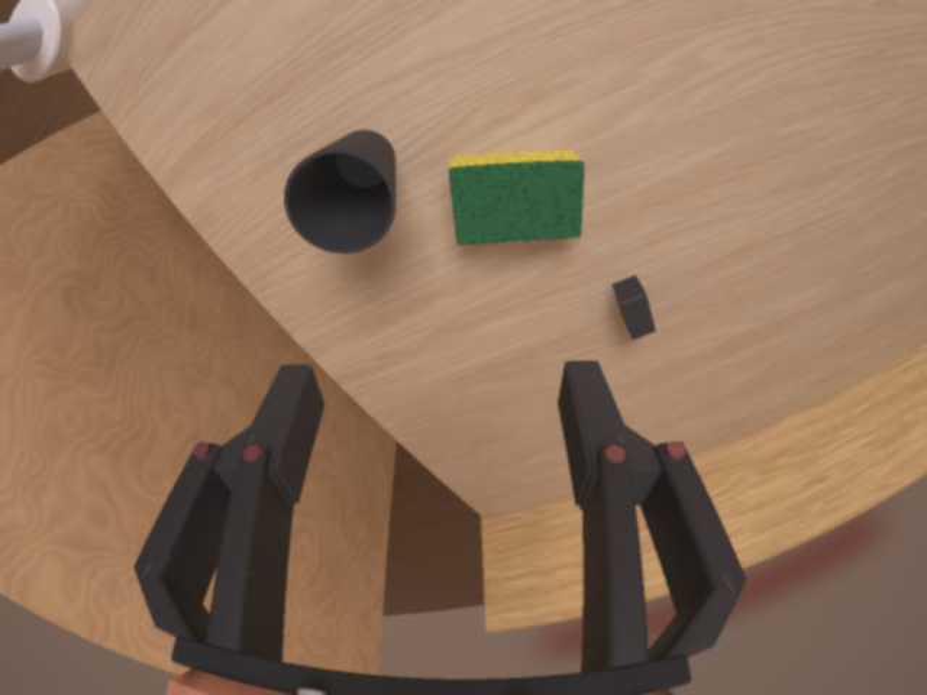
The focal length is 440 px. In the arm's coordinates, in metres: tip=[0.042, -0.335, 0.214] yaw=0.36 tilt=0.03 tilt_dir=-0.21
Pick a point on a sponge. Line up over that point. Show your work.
Sponge: at (516, 196)
Going straight down, the gripper lands at: (447, 138)
Error right in the picture ≈ 0.052 m
Error up in the picture ≈ -0.039 m
Picture right, in the arm's axes = (cos(yaw), sin(yaw)) = (cos(0.36), sin(0.36)) = (0.936, 0.352)
Picture up, in the arm's axes = (-sin(yaw), cos(yaw)) = (-0.352, 0.936)
Move = error right · picture right + error up · picture up = 0.052 · (0.936, 0.352) + (-0.039) · (-0.352, 0.936) = (0.062, -0.018) m
Goal = tip + move = (0.042, -0.335) + (0.062, -0.018) = (0.104, -0.353) m
Length of the move = √(0.062² + (-0.018)²) = 0.065 m
Lined up to begin with (within 0.02 m)? 0.065 ≥ 0.02, so no
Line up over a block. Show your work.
Block: at (635, 307)
Going straight down, the gripper lands at: (447, 138)
Error right in the picture ≈ 0.170 m
Error up in the picture ≈ -0.146 m
Picture right, in the arm's axes = (cos(yaw), sin(yaw)) = (cos(0.36), sin(0.36)) = (0.936, 0.352)
Picture up, in the arm's axes = (-sin(yaw), cos(yaw)) = (-0.352, 0.936)
Move = error right · picture right + error up · picture up = 0.170 · (0.936, 0.352) + (-0.146) · (-0.352, 0.936) = (0.211, -0.077) m
Goal = tip + move = (0.042, -0.335) + (0.211, -0.077) = (0.253, -0.412) m
Length of the move = √(0.211² + (-0.077)²) = 0.225 m
Lined up to begin with (within 0.02 m)? 0.225 ≥ 0.02, so no
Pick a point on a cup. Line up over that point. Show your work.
Cup: at (344, 193)
Going straight down, the gripper lands at: (447, 138)
Error right in the picture ≈ -0.083 m
Error up in the picture ≈ -0.033 m
Picture right, in the arm's axes = (cos(yaw), sin(yaw)) = (cos(0.36), sin(0.36)) = (0.936, 0.352)
Picture up, in the arm's axes = (-sin(yaw), cos(yaw)) = (-0.352, 0.936)
Move = error right · picture right + error up · picture up = -0.083 · (0.936, 0.352) + (-0.033) · (-0.352, 0.936) = (-0.066, -0.060) m
Goal = tip + move = (0.042, -0.335) + (-0.066, -0.060) = (-0.024, -0.395) m
Length of the move = √((-0.066)² + (-0.060)²) = 0.089 m
Lined up to begin with (within 0.02 m)? 0.089 ≥ 0.02, so no
